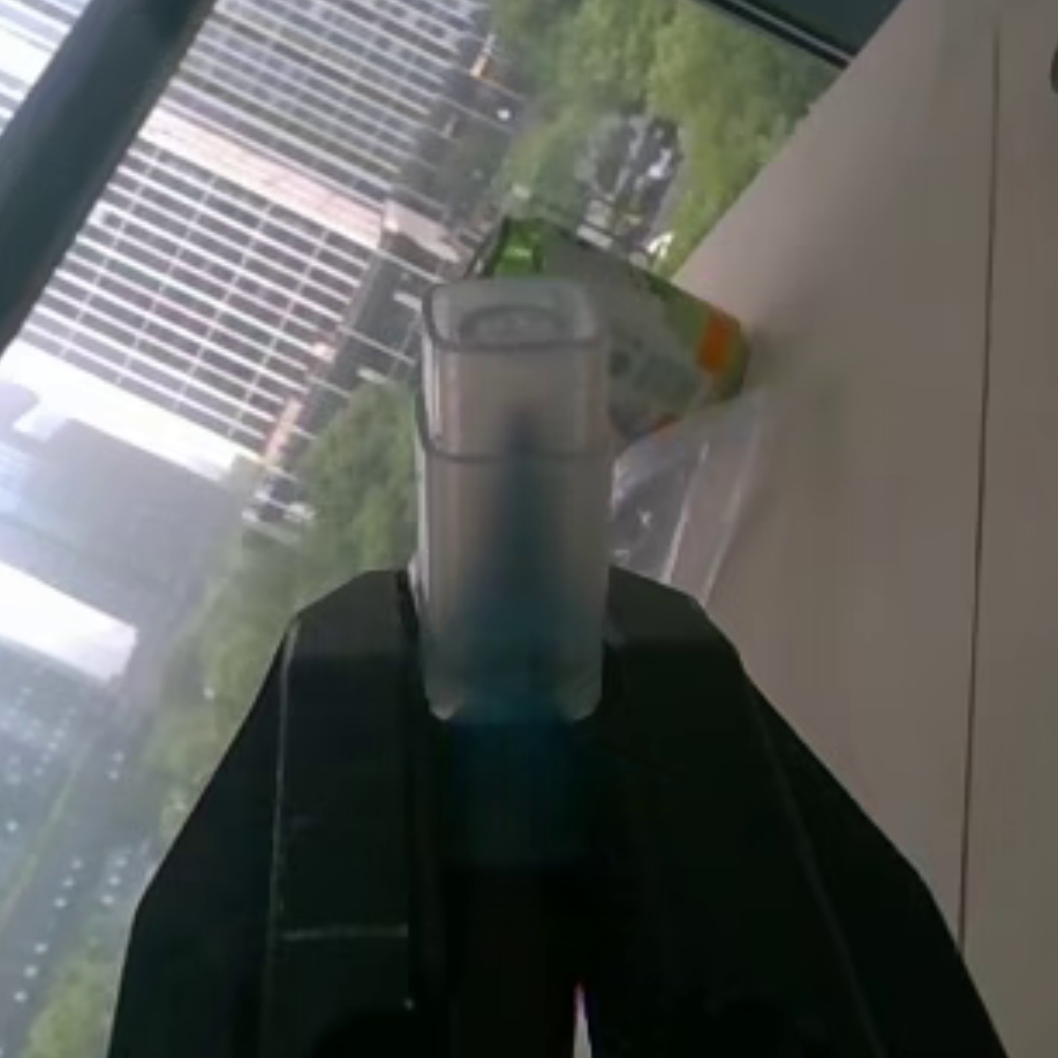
the dark-barrelled pen seen at column 506, row 537 width estimate (millimetres): 11
the dark-barrelled pen seen at column 506, row 537 longest dimension (millimetres): 25
the dark-barrelled pen seen at column 506, row 537 distance from viewpoint (millimetres): 74
